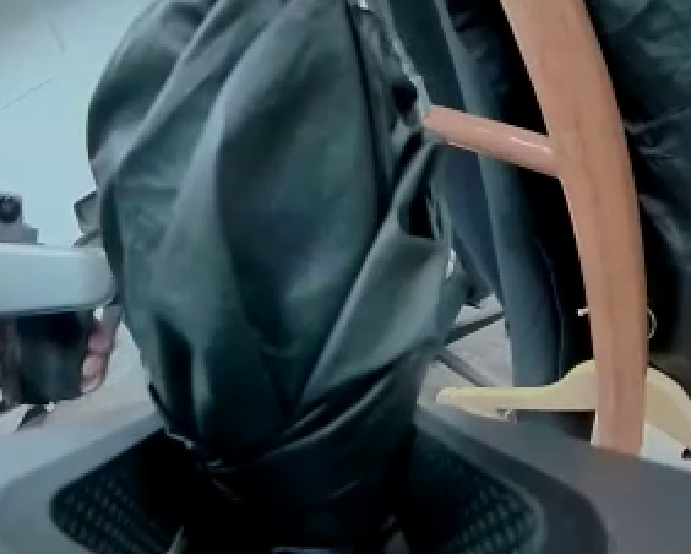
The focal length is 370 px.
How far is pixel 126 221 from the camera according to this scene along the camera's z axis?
6.5cm

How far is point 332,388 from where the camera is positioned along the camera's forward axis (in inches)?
2.79

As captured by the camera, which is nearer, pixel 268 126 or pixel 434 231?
pixel 268 126

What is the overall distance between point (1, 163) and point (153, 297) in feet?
10.788

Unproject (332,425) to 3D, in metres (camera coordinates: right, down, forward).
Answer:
(-0.002, 0.030, 0.073)

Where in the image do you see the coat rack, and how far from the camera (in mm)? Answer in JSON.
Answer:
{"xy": [562, 126], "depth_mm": 144}

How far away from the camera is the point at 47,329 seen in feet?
0.537

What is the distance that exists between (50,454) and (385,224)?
3.32 inches

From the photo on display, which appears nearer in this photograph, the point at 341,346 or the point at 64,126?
the point at 341,346

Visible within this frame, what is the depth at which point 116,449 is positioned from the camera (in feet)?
0.224

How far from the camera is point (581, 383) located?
0.273 meters

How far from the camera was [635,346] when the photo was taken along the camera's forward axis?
0.188 metres

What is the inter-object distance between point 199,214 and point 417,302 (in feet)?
0.154

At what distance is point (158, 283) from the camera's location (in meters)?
0.064

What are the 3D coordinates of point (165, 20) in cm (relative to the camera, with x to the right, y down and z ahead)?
(-3.6, -5.2, 5.9)

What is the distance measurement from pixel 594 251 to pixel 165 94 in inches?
7.68

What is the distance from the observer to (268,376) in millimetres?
68

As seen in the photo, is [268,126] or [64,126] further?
[64,126]

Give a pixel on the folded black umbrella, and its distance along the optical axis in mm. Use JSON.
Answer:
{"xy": [268, 199], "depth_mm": 63}
